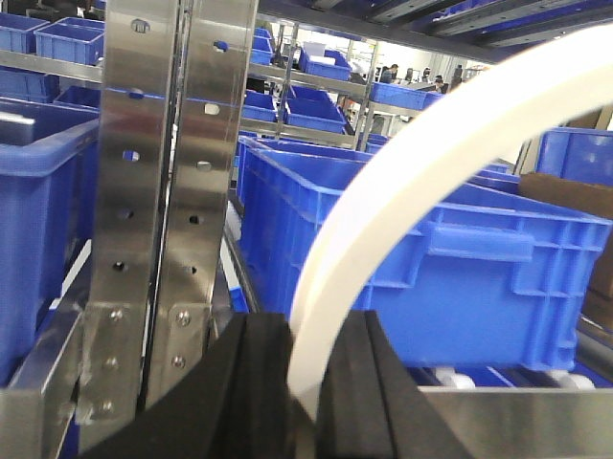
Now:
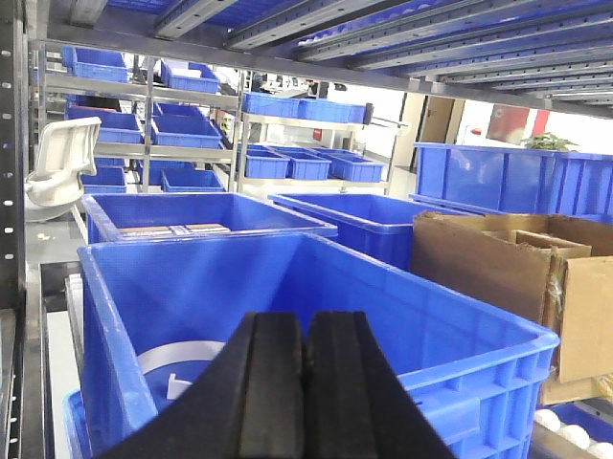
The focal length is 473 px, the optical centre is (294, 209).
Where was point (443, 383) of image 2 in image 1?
[508, 222]
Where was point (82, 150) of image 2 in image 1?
hidden
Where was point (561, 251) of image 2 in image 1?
out of view
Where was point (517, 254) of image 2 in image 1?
out of view
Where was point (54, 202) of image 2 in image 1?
hidden
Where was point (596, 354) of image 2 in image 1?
out of view
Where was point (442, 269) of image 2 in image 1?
hidden
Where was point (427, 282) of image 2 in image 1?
[517, 198]
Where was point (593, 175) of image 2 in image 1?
out of view
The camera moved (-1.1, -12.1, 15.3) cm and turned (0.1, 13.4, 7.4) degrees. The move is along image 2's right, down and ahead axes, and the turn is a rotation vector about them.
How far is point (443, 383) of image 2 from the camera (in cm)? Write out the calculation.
Match in image 1: (508, 222)
Lens distortion: small
With the camera's turn undone = (508, 222) rotated by (-0.1, -13.4, -7.4) degrees = (386, 203)
Parallax in y = 203 − 383 = -180 px
Pixels from centre = 203 − 209 = -6 px
Depth = (focal length × move down − pixels from centre × move ahead) ÷ parallax = (473 × (-12.1) − (-6) × 15.3) ÷ (-180) = (-5723.3 − (-91.8)) ÷ (-180) = -5631.5 ÷ (-180) = 31.3 cm
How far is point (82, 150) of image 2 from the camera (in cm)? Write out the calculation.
Match in image 1: hidden, so can't triangulate
Estimated depth ≈ 233.0 cm
